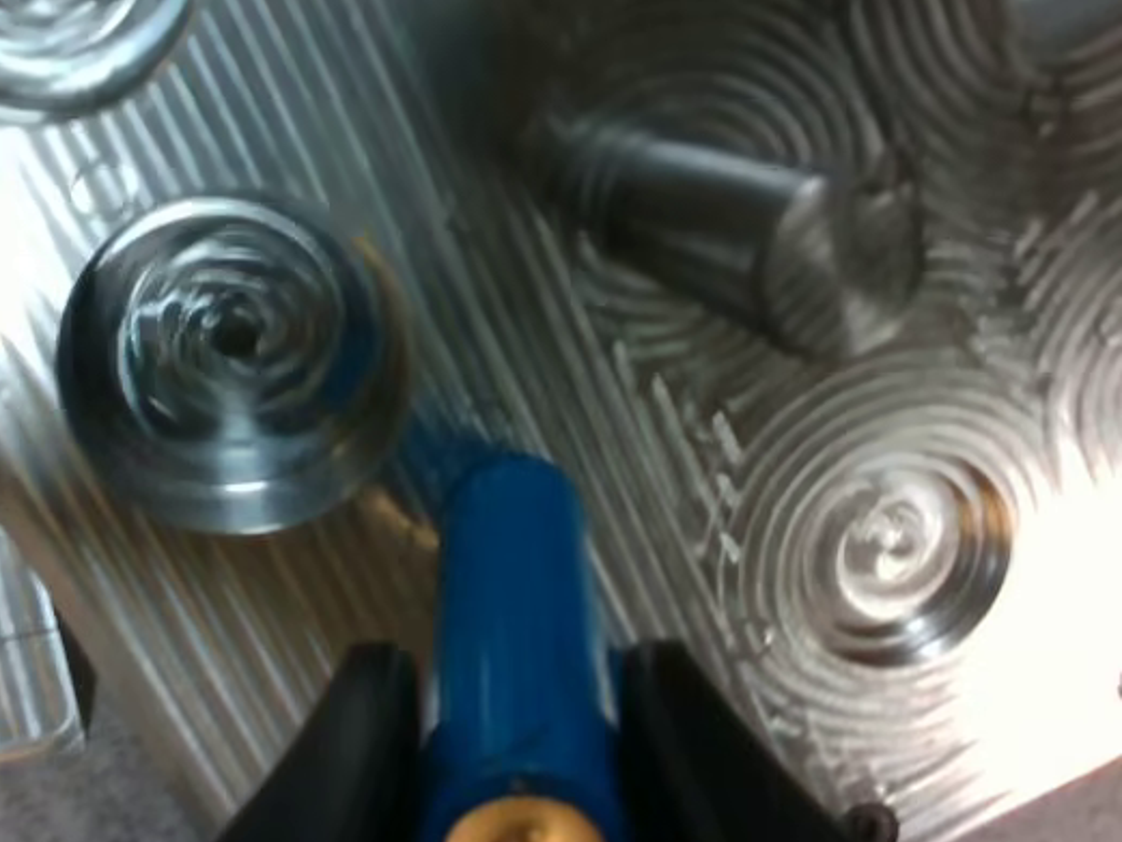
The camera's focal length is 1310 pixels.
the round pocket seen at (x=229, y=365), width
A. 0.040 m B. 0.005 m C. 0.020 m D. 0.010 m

A. 0.040 m

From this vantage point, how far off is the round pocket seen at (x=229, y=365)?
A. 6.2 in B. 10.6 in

A. 6.2 in

